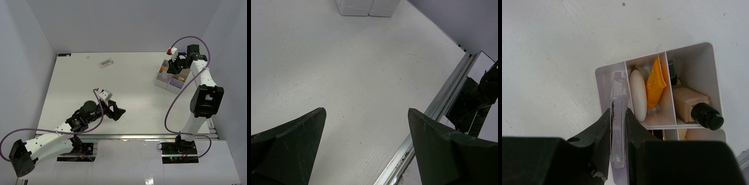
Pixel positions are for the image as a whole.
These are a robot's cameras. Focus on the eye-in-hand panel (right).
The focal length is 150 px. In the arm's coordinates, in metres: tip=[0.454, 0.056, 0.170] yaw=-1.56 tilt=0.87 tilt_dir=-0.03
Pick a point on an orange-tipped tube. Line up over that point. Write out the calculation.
Orange-tipped tube: at (655, 83)
Spot straight below the gripper: (619, 111)
Error right in the picture ≈ 0.047 m
Error up in the picture ≈ 0.030 m
Picture right, in the arm's axes = (cos(yaw), sin(yaw)) = (cos(-1.56), sin(-1.56)) = (0.011, -1.000)
Picture up, in the arm's axes = (-sin(yaw), cos(yaw)) = (1.000, 0.011)
Move = error right * picture right + error up * picture up = 0.047 * (0.011, -1.000) + 0.030 * (1.000, 0.011) = (0.031, -0.047) m
Goal = tip + move = (0.454, 0.056) + (0.031, -0.047) = (0.485, 0.009) m
Length of the move = sqrt(0.031^2 + (-0.047)^2) = 0.056 m
Lined up before the move (within 0.02 m)? 0.056 >= 0.02, so no
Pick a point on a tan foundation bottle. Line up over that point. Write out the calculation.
Tan foundation bottle: at (690, 101)
Spot straight below the gripper: (619, 111)
Error right in the picture ≈ 0.084 m
Error up in the picture ≈ 0.008 m
Picture right, in the arm's axes = (cos(yaw), sin(yaw)) = (cos(-1.56), sin(-1.56)) = (0.011, -1.000)
Picture up, in the arm's axes = (-sin(yaw), cos(yaw)) = (1.000, 0.011)
Move = error right * picture right + error up * picture up = 0.084 * (0.011, -1.000) + 0.008 * (1.000, 0.011) = (0.009, -0.084) m
Goal = tip + move = (0.454, 0.056) + (0.009, -0.084) = (0.463, -0.028) m
Length of the move = sqrt(0.009^2 + (-0.084)^2) = 0.084 m
Lined up before the move (within 0.02 m)? 0.084 >= 0.02, so no
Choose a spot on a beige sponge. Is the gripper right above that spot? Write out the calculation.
Beige sponge: at (682, 133)
Spot straight below the gripper: (619, 111)
Error right in the picture ≈ 0.102 m
Error up in the picture ≈ -0.047 m
Picture right, in the arm's axes = (cos(yaw), sin(yaw)) = (cos(-1.56), sin(-1.56)) = (0.011, -1.000)
Picture up, in the arm's axes = (-sin(yaw), cos(yaw)) = (1.000, 0.011)
Move = error right * picture right + error up * picture up = 0.102 * (0.011, -1.000) + (-0.047) * (1.000, 0.011) = (-0.046, -0.103) m
Goal = tip + move = (0.454, 0.056) + (-0.046, -0.103) = (0.408, -0.047) m
Length of the move = sqrt((-0.046)^2 + (-0.103)^2) = 0.113 m
Lined up (within 0.02 m)? 0.113 >= 0.02, so no
